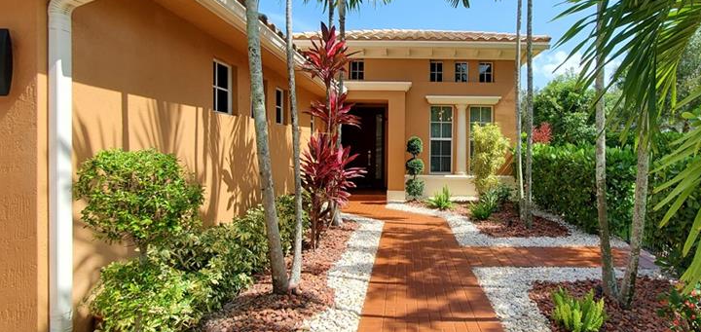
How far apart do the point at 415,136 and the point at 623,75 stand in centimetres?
988

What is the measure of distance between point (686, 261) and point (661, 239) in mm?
649

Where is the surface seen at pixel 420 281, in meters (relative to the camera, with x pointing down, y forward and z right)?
(1.54, 4.90, 0.97)

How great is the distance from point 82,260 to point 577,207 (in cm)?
821

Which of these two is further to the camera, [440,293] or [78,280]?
[440,293]

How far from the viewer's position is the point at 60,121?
3.09 meters

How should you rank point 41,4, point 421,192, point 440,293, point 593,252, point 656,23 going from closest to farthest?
point 656,23 → point 41,4 → point 440,293 → point 593,252 → point 421,192

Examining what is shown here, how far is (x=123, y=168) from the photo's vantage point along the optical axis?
2945 millimetres

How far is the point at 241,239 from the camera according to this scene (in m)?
4.72

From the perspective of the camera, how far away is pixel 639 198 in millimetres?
3282

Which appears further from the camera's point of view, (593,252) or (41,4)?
(593,252)

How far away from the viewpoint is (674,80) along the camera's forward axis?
249cm

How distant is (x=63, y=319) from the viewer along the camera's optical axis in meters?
3.16

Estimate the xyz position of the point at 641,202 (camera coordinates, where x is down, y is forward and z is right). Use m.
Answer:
(0.36, 3.26, 2.87)

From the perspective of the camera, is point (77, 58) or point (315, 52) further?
point (315, 52)

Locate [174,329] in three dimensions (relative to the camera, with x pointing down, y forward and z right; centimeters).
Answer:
(135, 338, -141)

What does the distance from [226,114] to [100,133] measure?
2.38m

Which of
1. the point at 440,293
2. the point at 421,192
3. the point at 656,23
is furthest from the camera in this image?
the point at 421,192

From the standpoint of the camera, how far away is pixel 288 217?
6151 mm

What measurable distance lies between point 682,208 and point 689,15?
3.39 m

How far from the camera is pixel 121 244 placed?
3747 millimetres

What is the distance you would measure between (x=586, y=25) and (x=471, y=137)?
8.79 m

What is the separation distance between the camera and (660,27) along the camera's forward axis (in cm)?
184
